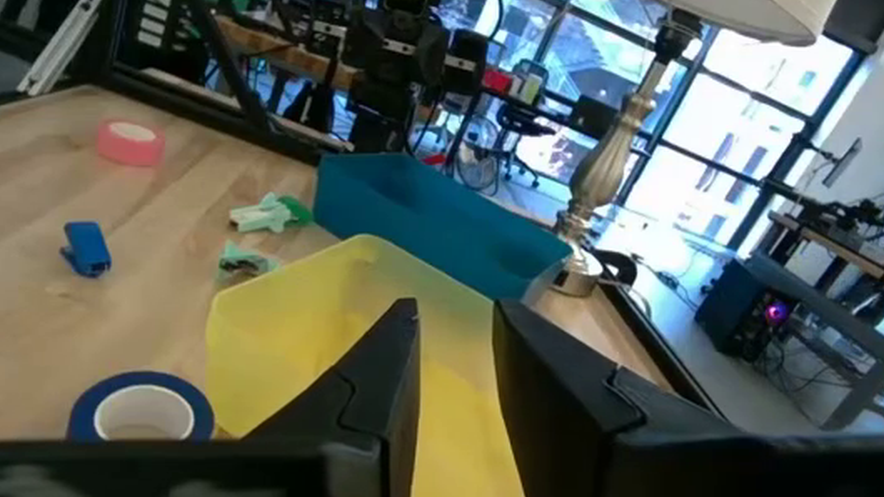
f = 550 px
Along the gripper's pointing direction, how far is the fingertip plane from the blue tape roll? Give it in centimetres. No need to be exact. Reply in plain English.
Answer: 12 cm or so.
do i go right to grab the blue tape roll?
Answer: No
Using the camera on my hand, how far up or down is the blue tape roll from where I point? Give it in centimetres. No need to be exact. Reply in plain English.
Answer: Roughly 11 cm down.
